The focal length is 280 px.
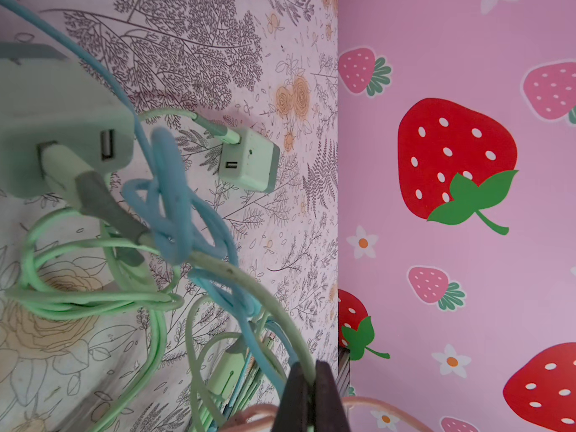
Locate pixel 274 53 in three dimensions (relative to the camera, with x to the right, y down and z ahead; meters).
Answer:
(-0.012, -0.149, 0.277)

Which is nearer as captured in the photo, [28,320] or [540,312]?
[28,320]

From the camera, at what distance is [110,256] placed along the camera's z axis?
14.7 cm

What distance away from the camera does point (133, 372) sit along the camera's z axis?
184 millimetres

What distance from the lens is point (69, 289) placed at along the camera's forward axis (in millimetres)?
149

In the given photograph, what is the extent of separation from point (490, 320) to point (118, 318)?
0.522 m

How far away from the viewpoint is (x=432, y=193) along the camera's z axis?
443 millimetres

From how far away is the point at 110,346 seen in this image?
0.170 meters

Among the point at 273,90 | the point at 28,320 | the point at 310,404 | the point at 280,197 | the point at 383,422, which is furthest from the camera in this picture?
the point at 383,422

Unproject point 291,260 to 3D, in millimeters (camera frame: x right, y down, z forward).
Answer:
(5, 51, 344)

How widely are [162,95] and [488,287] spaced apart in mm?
507

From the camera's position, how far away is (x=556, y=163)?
35.1cm

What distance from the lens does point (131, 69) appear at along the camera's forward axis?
16.4 cm

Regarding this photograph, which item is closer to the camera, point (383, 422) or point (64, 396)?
point (64, 396)

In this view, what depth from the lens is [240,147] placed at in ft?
0.713

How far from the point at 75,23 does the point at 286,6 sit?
0.207 metres

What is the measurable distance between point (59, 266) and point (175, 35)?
14.1 cm

